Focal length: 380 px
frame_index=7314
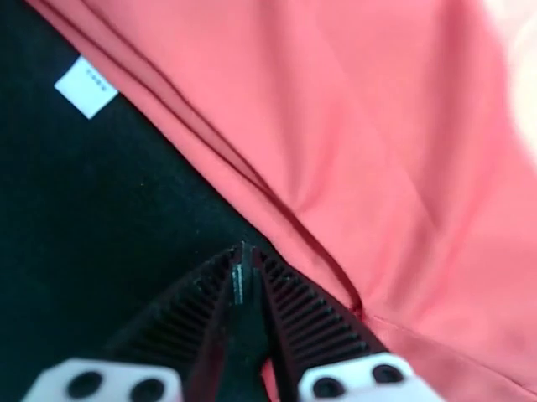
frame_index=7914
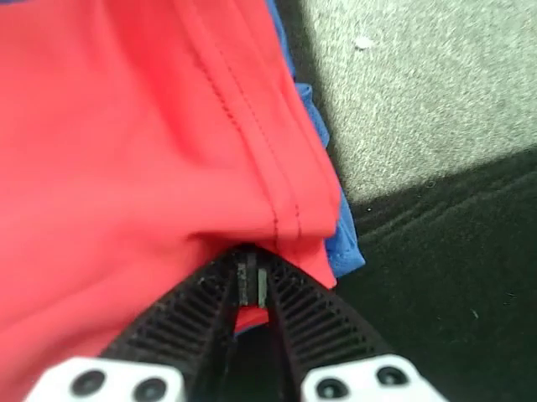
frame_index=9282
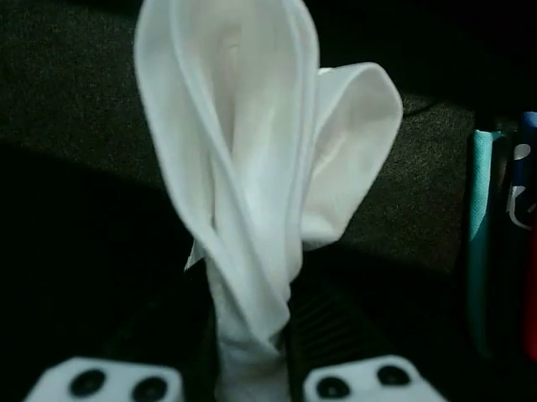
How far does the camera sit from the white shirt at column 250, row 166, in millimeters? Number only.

135

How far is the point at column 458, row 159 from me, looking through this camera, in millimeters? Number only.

256

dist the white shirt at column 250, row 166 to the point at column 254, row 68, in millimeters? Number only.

35

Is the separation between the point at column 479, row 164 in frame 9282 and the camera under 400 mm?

yes

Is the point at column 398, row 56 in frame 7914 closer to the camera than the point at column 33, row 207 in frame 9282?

yes

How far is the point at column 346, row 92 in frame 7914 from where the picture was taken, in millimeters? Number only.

197

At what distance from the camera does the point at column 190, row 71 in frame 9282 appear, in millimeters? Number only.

128

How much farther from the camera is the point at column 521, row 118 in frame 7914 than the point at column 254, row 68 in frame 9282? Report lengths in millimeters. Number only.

74

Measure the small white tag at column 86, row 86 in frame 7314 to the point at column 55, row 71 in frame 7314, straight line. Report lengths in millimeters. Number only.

13

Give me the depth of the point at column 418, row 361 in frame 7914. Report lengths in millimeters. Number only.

210

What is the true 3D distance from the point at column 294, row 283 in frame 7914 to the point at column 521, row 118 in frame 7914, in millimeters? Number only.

178

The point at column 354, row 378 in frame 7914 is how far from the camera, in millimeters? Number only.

74

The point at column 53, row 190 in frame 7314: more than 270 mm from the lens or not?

no

